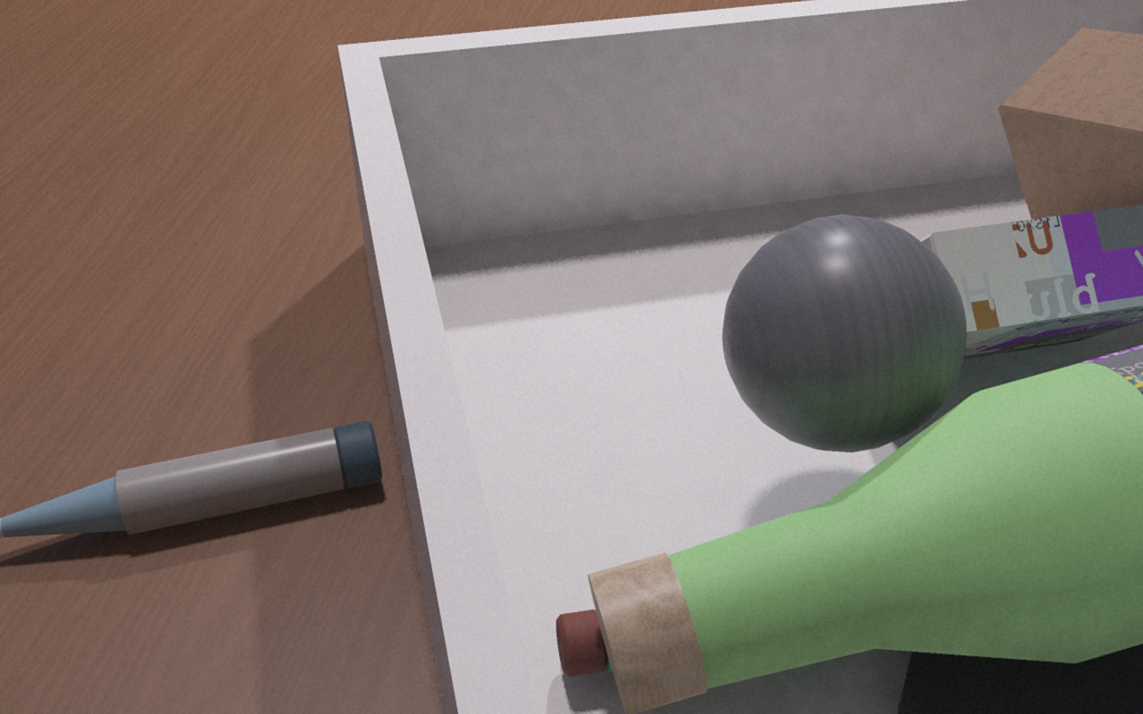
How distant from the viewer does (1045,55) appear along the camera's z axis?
42.4 centimetres

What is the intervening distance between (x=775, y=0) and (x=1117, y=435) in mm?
414

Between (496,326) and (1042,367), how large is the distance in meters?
0.170

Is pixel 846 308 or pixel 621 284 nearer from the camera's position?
pixel 846 308

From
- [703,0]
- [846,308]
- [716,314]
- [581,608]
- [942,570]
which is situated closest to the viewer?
[942,570]

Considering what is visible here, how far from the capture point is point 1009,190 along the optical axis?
44.4 centimetres

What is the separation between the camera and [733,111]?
40.9 centimetres

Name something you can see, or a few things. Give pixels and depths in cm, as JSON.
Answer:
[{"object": "ball", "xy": [844, 333], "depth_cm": 25.5}]

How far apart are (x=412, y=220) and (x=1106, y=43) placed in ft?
0.687

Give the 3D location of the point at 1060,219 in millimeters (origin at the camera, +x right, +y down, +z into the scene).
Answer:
(123, -35, 297)

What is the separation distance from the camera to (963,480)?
0.235 m

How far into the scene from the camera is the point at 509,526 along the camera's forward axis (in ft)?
1.017

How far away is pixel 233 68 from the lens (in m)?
0.535

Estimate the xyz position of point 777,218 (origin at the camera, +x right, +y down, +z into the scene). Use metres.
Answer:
(0.075, -0.050, 0.429)

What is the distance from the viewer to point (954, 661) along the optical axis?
0.873 ft

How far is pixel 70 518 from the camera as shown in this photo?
30.1cm

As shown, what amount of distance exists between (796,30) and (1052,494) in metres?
0.217
